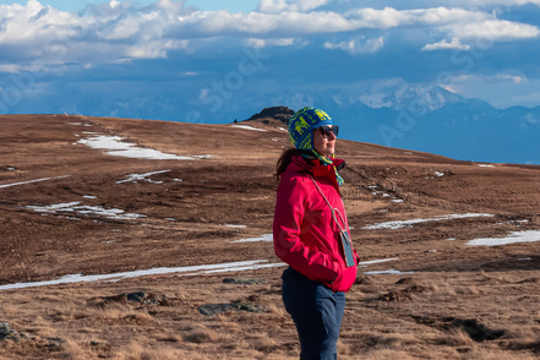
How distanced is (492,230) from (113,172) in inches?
1417

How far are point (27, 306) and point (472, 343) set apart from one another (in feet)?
51.1

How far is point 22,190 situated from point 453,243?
1383 inches

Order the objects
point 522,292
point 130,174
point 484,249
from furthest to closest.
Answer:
point 130,174, point 484,249, point 522,292

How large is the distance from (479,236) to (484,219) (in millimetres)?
6719

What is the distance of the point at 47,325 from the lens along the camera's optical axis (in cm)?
2120

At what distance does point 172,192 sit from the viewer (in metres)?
58.5

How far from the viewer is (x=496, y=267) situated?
103 feet

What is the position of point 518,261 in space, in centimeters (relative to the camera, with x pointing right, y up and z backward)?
(1121, -366, -3276)

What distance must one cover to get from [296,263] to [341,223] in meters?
0.61

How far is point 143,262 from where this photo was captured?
3844cm

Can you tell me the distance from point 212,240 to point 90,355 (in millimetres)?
28402

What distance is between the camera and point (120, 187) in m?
60.0

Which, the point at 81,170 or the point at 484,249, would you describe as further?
the point at 81,170

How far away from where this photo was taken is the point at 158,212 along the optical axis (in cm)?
5392

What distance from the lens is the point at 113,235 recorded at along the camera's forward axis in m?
47.5

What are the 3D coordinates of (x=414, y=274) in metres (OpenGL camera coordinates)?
(5.94, -3.86, -30.03)

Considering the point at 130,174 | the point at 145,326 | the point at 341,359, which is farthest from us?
the point at 130,174

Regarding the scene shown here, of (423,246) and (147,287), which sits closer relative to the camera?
(147,287)

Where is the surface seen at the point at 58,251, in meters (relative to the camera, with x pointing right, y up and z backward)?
(-12.27, -4.09, -43.89)

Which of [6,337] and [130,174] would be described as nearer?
[6,337]

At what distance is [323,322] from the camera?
652 centimetres

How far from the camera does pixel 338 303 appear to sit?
260 inches
